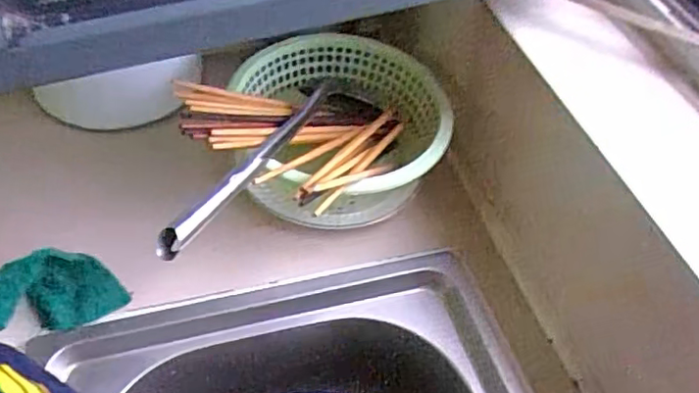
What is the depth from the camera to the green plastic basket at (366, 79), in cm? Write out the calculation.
Opposite edges: (227, 88), (442, 88)
True size parallel to the image plane ≈ 22.1 cm
Size in the image = 442 − 227 = 215 px
Focal length ≈ 630 px
Depth = focal length × true size ÷ size in the image = 630 × 22.1 ÷ 215 = 64.8 cm
